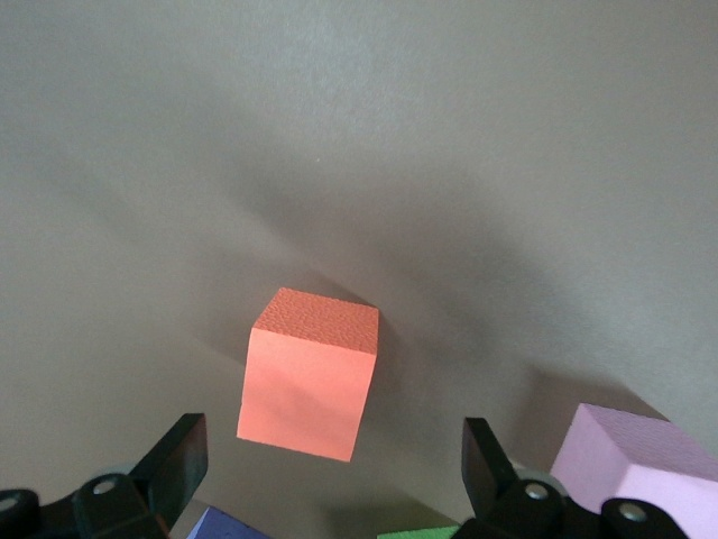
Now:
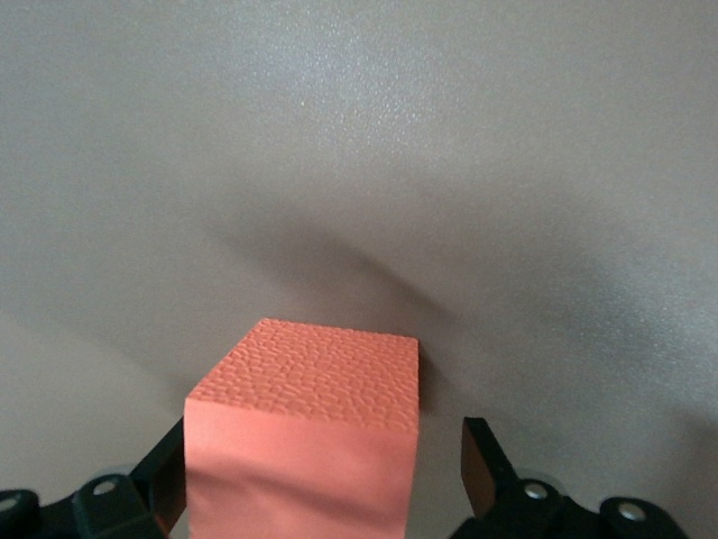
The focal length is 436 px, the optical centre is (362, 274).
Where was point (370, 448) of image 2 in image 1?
[351, 361]
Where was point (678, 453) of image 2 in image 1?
[528, 387]
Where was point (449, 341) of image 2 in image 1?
[398, 311]
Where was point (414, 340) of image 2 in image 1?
[376, 309]
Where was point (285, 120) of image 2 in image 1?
[309, 166]
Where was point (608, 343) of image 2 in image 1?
[493, 318]
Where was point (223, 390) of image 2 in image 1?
[271, 325]
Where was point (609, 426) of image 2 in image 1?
[490, 369]
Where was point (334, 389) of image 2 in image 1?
[331, 330]
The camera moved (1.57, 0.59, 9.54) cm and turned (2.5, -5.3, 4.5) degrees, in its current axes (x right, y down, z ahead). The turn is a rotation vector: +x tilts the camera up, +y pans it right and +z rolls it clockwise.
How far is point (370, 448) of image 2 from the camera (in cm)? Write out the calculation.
Same point in image 1: (351, 361)
Lens distortion: small
Without the rotation = (351, 361) rotated by (-2.5, 5.3, -4.5) degrees = (399, 380)
Disparity in y = 380 - 448 = -68 px
Pixels from centre = 380 - 274 = 106 px
Depth = (focal length * move down - pixels from centre * move ahead) / disparity = (436 * 0.59 - 106 * 9.54) / (-68) = (257.24 - 1011.24) / (-68) = -754 / (-68) = 11.1 cm
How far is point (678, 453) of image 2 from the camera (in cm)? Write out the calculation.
Same point in image 1: (528, 387)
Lens distortion: small
Without the rotation = (528, 387) rotated by (-2.5, 5.3, -4.5) degrees = (588, 397)
Disparity in x = 588 - 678 = -90 px
Pixels from centre = 588 - 362 = 226 px
Depth = (focal length * move right - pixels from centre * move ahead) / disparity = (436 * 1.57 - 226 * 9.54) / (-90) = (684.52 - 2156.04) / (-90) = -1471.52 / (-90) = 16.4 cm
